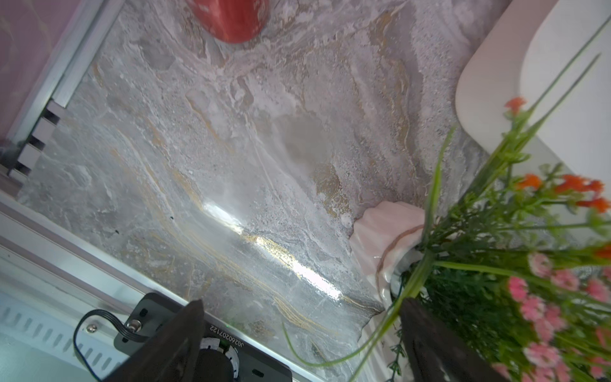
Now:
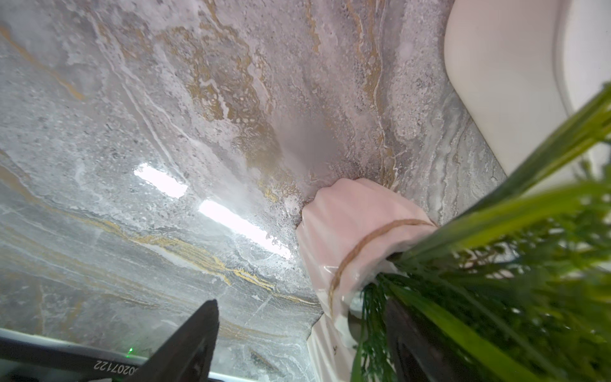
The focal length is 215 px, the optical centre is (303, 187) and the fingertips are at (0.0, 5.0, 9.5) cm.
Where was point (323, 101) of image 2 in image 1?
[368, 148]
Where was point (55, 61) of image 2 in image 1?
[226, 136]
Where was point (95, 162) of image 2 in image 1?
[234, 188]
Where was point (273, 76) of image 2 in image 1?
[335, 135]
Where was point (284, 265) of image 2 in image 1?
[340, 268]
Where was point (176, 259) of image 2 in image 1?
[268, 254]
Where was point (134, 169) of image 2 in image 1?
[253, 192]
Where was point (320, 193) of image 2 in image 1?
[367, 211]
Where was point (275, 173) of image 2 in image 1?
[334, 196]
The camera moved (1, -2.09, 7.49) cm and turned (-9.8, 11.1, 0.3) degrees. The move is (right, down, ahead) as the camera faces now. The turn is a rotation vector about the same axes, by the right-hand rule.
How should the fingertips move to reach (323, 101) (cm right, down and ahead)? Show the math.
Match in image 1: (368, 148)
Lens distortion: small
Corrected for the turn = (368, 148) rotated by (9.8, -11.1, -0.3) degrees = (326, 110)
Disparity in y = 110 - 101 = 9 px, too small to triangulate
Estimated depth ≈ 15.2 cm
Right of the camera ≈ 1.5 cm
Down from the camera ≈ -5.7 cm
Offset = (right, down, depth) - fingertips = (1.5, -5.7, 15.2) - (0.0, 5.0, 9.5) = (1.5, -10.7, 5.7) cm
If I closed now, would that point be between the fingertips? no
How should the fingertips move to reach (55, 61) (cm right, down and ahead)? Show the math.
Match in image 1: (226, 136)
Lens distortion: small
Corrected for the turn = (226, 136) rotated by (9.8, -11.1, -0.3) degrees = (168, 88)
Disparity in x = 168 - 55 = 113 px
Pixels from centre = 168 - 303 = -135 px
Depth = (focal length · move right - pixels from centre · move ahead) / disparity = (215 · 1 - (-135) · 7.49) / 113 = (215 - (-1011.15)) / 113 = 1226.15 / 113 = 10.9 cm
Right of the camera ≈ -12.6 cm
Down from the camera ≈ -6.1 cm
Offset = (right, down, depth) - fingertips = (-12.6, -6.1, 10.9) - (0.0, 5.0, 9.5) = (-12.6, -11.1, 1.4) cm
If I closed now, would that point be between the fingertips? no
